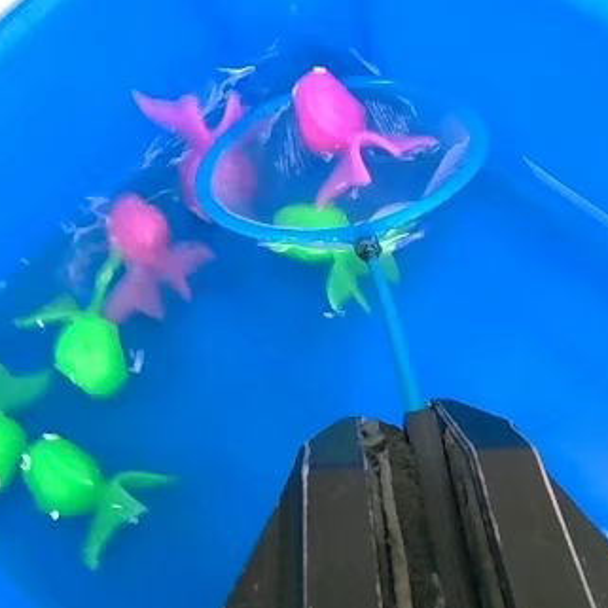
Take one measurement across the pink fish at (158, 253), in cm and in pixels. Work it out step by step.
Physical size ≈ 3.1 cm
Edges: (157, 320), (159, 212)
Size in the image = √((159 − 157)² + (320 − 212)²) = 108 px
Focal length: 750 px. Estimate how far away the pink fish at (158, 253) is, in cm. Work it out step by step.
Distance from the camera = focal length × physical size / size in the image = 750 × 3.1 / 108 = 21.5 cm
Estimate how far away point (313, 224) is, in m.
0.189
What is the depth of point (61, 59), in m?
0.187
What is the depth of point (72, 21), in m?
0.183
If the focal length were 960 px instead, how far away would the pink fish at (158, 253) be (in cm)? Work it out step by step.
Distance from the camera = focal length × physical size / size in the image = 960 × 3.1 / 108 = 27.6 cm
